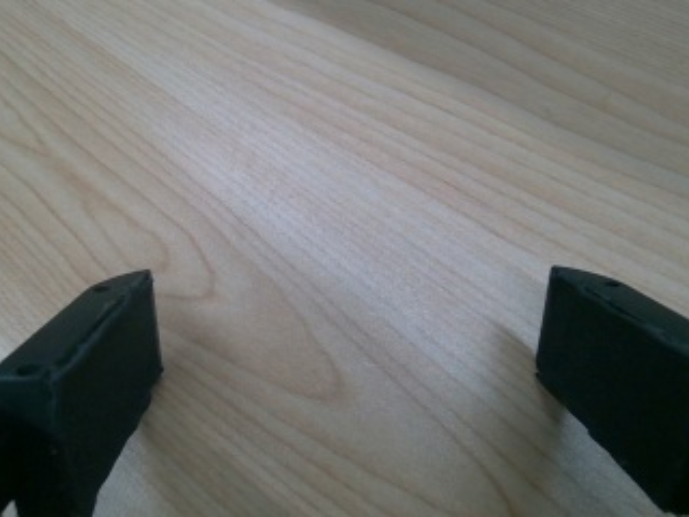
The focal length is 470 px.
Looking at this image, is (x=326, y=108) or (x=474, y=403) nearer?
(x=474, y=403)

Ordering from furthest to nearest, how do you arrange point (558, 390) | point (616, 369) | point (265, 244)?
point (265, 244) > point (558, 390) > point (616, 369)

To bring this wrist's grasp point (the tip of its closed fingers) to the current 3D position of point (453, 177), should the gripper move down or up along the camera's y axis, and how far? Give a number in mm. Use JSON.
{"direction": "up", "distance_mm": 28}

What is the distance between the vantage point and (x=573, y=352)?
3.15 inches

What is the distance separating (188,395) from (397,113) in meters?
0.096

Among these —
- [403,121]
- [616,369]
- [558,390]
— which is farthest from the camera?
[403,121]

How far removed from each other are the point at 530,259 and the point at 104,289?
0.312 ft

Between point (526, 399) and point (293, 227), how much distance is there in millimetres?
65

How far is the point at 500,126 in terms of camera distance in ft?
0.453

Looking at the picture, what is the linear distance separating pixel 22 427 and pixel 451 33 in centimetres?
15.9

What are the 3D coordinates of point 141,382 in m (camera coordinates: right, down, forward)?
(-0.036, 0.022, 0.080)

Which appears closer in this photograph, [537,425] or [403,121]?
[537,425]

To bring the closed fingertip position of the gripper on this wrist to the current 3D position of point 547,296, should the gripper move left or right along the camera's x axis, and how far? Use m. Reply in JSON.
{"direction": "right", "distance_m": 0.036}

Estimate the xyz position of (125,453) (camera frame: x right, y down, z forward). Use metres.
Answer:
(-0.043, 0.038, 0.089)

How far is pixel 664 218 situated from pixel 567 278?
0.064 meters

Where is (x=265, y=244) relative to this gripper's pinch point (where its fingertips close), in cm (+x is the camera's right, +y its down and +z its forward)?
(-2.0, -1.0, 0.1)

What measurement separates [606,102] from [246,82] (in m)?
0.108

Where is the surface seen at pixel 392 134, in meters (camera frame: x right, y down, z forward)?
(0.013, -0.035, 0.134)

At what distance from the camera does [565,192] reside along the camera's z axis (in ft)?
0.419

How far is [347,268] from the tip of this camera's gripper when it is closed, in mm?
4

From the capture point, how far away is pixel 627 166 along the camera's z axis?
0.439 feet

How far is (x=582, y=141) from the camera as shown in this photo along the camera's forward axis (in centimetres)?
13.7

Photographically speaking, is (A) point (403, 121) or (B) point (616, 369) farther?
(A) point (403, 121)

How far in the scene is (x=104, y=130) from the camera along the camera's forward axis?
0.420 ft

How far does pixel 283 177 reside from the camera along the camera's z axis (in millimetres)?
124

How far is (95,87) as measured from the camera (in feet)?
0.446

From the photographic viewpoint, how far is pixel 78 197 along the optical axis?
11.7 centimetres
